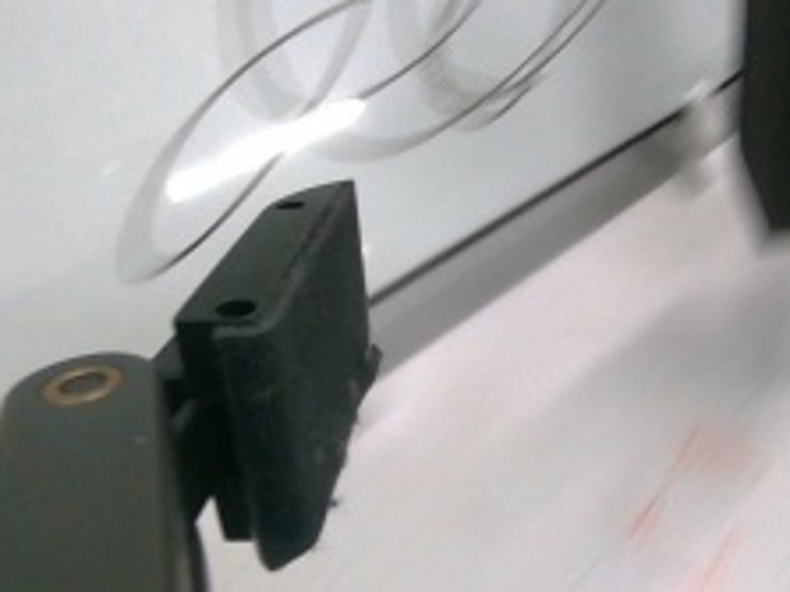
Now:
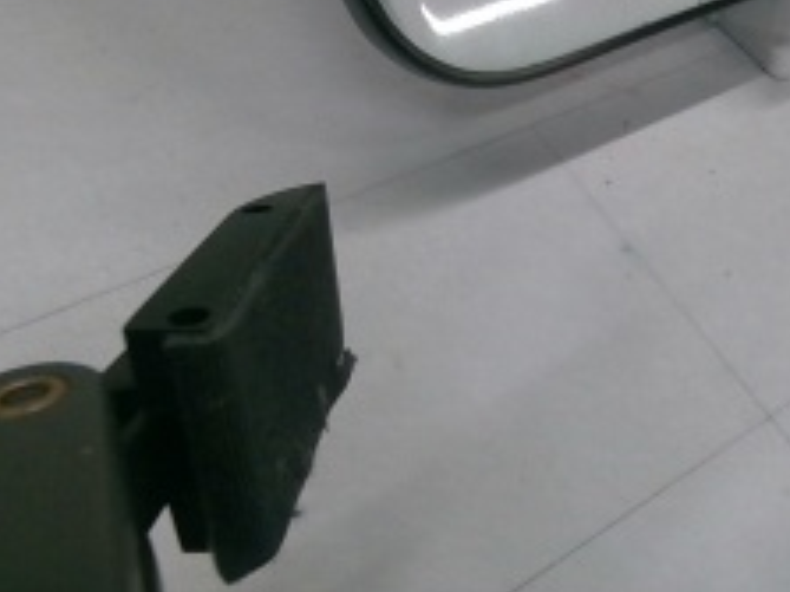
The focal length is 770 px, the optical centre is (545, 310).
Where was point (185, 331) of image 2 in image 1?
on the gripper
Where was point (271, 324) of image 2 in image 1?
on the gripper
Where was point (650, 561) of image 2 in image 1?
out of view
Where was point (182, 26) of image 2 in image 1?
out of view
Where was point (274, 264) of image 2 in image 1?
on the gripper
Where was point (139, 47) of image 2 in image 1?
out of view
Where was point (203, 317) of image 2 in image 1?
on the gripper
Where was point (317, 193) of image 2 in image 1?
on the gripper
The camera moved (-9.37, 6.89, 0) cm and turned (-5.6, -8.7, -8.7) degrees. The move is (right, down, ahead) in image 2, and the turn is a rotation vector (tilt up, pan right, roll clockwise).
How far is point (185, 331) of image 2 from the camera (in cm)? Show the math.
Match in image 1: it moves with the camera, so can't triangulate
Depth ≈ 7.3 cm
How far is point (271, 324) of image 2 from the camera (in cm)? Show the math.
Match in image 1: it moves with the camera, so can't triangulate
Depth ≈ 8.4 cm
